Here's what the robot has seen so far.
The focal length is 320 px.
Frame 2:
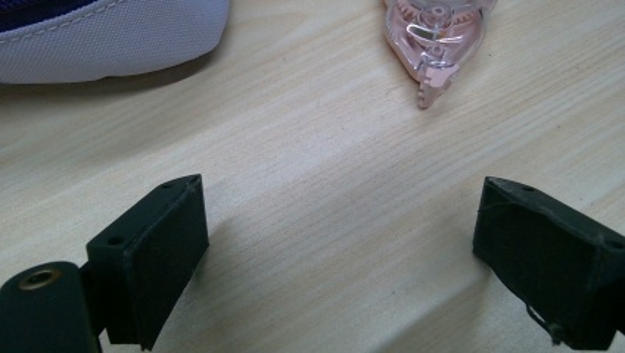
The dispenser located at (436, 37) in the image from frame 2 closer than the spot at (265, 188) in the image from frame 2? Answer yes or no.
No
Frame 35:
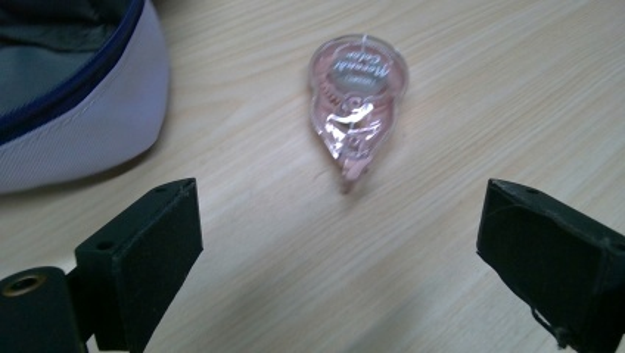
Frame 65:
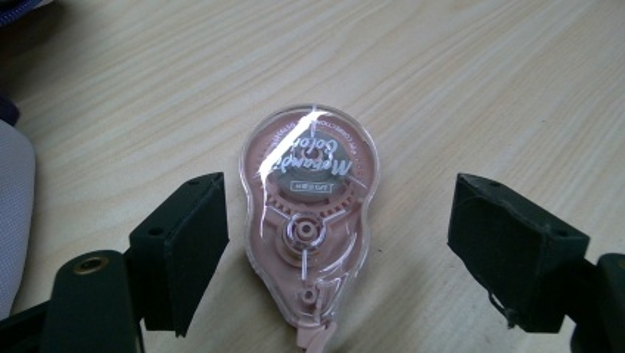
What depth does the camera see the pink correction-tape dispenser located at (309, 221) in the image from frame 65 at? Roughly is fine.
11 centimeters
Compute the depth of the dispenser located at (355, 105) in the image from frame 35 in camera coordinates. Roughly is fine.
16 centimeters
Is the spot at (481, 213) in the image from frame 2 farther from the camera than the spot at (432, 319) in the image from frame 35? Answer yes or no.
No
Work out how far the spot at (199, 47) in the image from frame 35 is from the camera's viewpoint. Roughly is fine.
19 centimeters
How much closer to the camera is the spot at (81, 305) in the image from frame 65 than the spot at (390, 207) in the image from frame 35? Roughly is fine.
9 centimeters
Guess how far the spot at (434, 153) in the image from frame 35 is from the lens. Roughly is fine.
15 centimeters
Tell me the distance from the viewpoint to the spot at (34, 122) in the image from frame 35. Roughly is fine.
10 centimeters
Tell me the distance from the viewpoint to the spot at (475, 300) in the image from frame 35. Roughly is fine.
12 centimeters
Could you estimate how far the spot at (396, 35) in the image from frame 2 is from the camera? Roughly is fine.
14 centimeters
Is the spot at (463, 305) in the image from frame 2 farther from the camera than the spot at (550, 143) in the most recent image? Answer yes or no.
No
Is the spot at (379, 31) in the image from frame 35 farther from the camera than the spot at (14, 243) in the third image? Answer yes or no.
Yes
